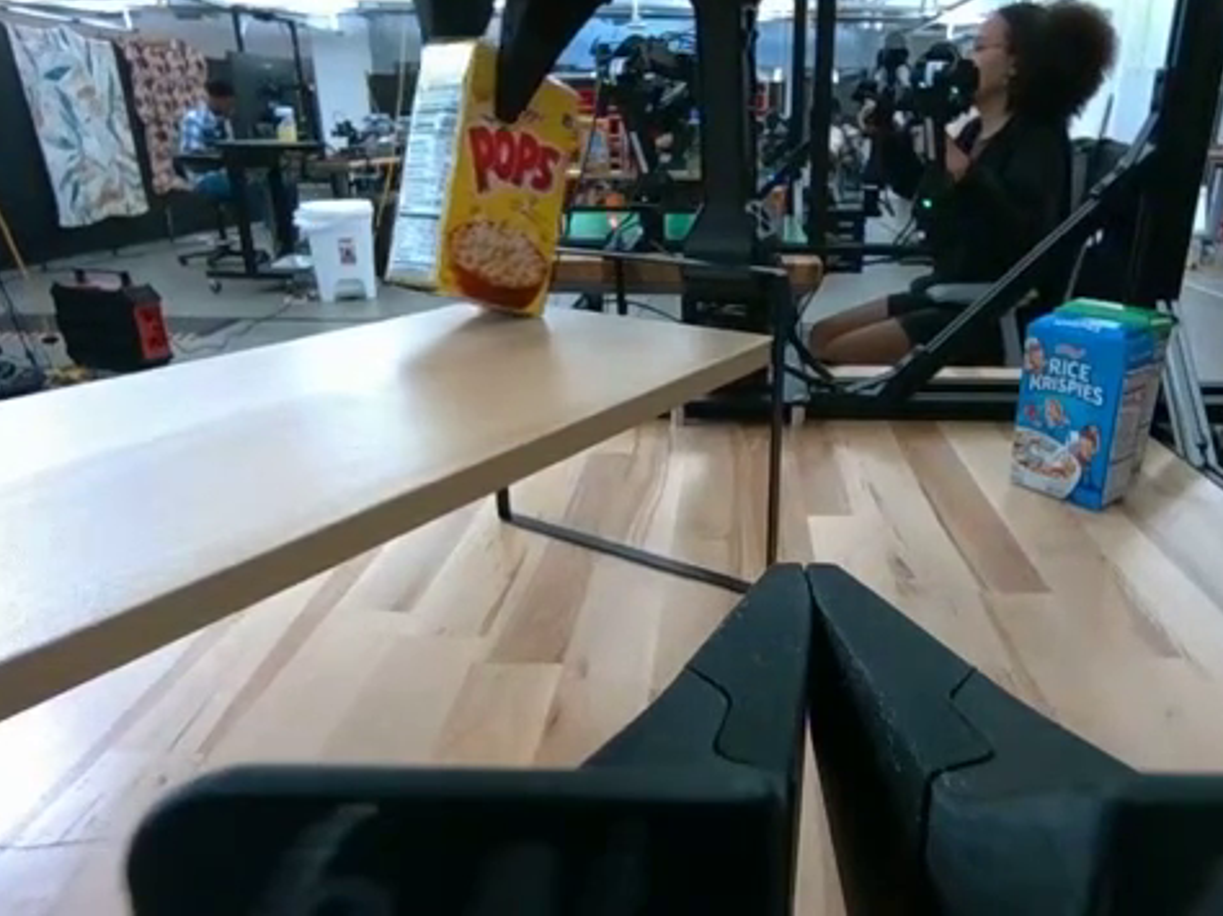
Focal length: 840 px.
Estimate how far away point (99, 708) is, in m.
0.373
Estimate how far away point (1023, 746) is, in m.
0.061
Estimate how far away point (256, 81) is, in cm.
394.1
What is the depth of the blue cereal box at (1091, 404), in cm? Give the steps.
Real size ≈ 9.2 cm
Edge pixels: (1021, 390), (1152, 416)
Size in the image = √((1152 - 1021)² + (416 - 390)²) = 134 px
Depth = focal length × real size / size in the image = 840 × 9.2 / 134 = 57.7 cm
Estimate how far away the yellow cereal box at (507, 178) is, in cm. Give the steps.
Real size ≈ 5.3 cm
Edge pixels: (456, 171), (563, 187)
Size in the image = √((563 - 456)² + (187 - 171)²) = 108 px
Depth = focal length × real size / size in the image = 840 × 5.3 / 108 = 41.2 cm
